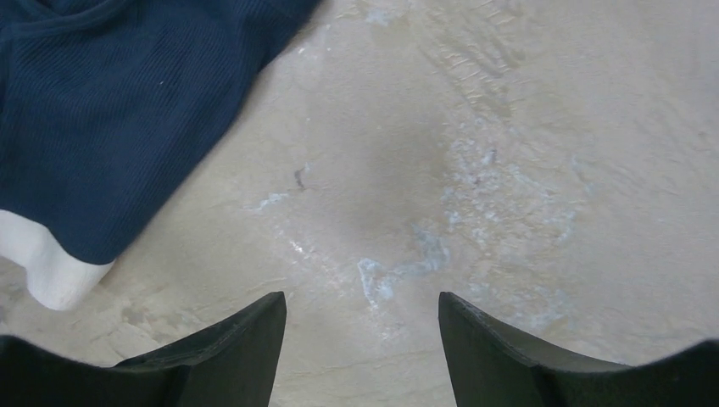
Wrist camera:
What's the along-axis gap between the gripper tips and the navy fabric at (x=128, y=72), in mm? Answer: ~120 mm
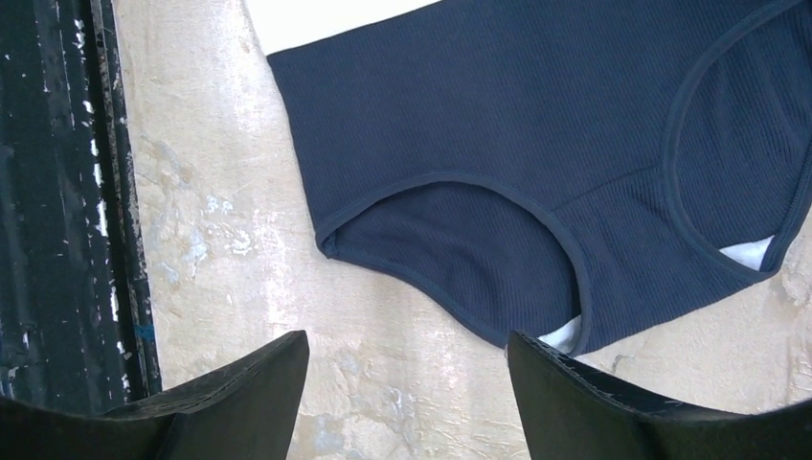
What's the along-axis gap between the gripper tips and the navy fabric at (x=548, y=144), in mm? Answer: ~110 mm
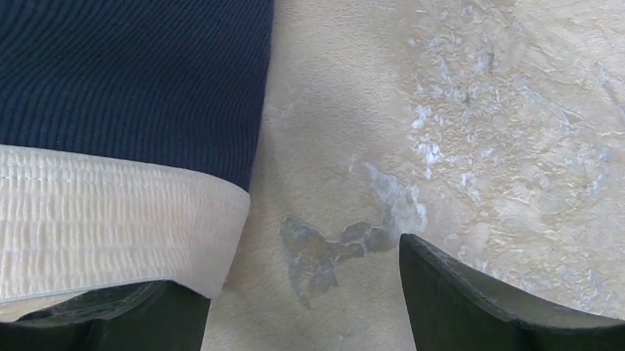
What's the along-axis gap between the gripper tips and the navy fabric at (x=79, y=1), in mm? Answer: ~7 mm
